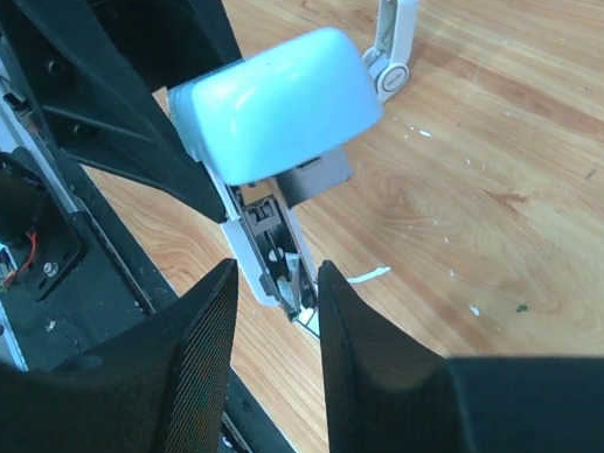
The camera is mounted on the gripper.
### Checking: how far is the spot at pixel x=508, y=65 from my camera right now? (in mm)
I'd estimate 333mm.

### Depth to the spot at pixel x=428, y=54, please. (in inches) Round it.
It's 14in away.

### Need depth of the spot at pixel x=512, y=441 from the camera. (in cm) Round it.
Maybe 3cm.

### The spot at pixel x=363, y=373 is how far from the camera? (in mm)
Its depth is about 67mm.

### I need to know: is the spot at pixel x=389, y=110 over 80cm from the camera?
No.

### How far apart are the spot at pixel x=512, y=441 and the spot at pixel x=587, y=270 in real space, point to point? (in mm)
Somewhere around 282mm.

